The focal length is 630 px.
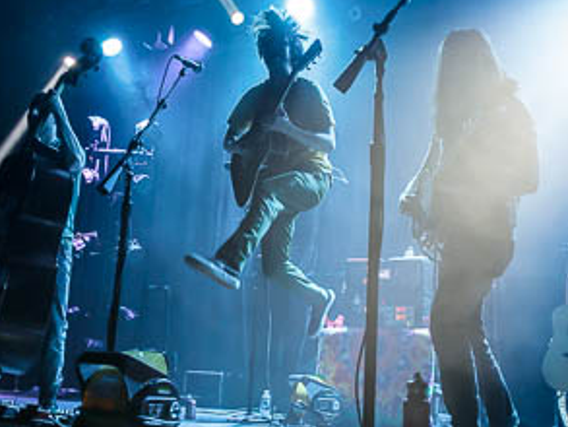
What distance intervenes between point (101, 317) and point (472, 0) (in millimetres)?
6937

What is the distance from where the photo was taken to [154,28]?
10.1 meters

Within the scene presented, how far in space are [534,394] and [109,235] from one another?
6224 mm

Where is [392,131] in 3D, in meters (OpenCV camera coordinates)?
(1.57, -1.20, 9.05)

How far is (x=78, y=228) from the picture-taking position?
9.83 m

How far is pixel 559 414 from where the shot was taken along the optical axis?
6.39 m

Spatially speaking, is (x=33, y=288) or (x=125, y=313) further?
(x=125, y=313)

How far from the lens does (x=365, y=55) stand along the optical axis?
8.51 ft

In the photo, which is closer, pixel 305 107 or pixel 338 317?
pixel 305 107

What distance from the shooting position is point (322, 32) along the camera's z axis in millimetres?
9707

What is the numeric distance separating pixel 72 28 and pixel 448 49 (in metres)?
7.52

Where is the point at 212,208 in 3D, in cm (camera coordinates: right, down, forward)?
(-115, -9, 1001)

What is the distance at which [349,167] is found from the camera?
9255 millimetres

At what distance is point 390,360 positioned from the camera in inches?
225

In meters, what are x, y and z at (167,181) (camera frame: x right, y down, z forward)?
(-1.92, -0.53, 10.30)

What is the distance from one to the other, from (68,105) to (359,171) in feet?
15.7

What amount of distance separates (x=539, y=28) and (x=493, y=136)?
18.0 ft

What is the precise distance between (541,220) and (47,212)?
5.76 m

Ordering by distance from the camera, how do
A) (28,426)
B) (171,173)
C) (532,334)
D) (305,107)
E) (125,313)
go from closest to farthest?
(28,426), (305,107), (532,334), (125,313), (171,173)

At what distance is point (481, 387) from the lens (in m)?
3.79

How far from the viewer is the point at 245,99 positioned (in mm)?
4504

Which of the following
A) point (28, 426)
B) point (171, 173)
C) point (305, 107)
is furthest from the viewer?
point (171, 173)

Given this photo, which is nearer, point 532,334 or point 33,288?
point 33,288
